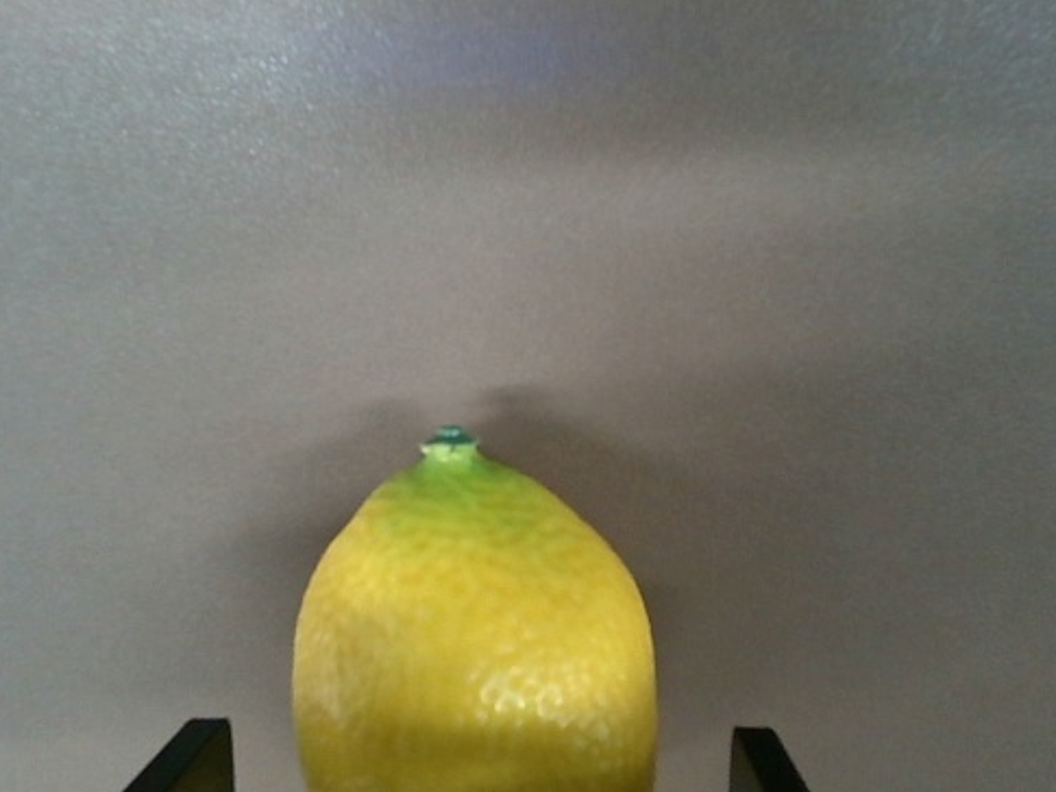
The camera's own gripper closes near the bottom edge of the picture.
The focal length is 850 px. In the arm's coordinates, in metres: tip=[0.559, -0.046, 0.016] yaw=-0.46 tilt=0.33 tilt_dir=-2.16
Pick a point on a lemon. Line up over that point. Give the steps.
Lemon: pixel (475, 708)
Where the gripper would land: (482, 767)
Error right in the picture ≈ 0.003 m
Error up in the picture ≈ 0.041 m
Picture right, in the arm's axes = (cos(yaw), sin(yaw)) = (cos(-0.46), sin(-0.46)) = (0.896, -0.444)
Picture up, in the arm's axes = (-sin(yaw), cos(yaw)) = (0.444, 0.896)
Move = error right × picture right + error up × picture up = 0.003 × (0.896, -0.444) + 0.041 × (0.444, 0.896) = (0.021, 0.035) m
Goal = tip + move = (0.559, -0.046) + (0.021, 0.035) = (0.580, -0.011) m
Length of the move = √(0.021² + 0.035²) = 0.041 m
Lined up before the move (within 0.02 m)? 0.041 ≥ 0.02, so no
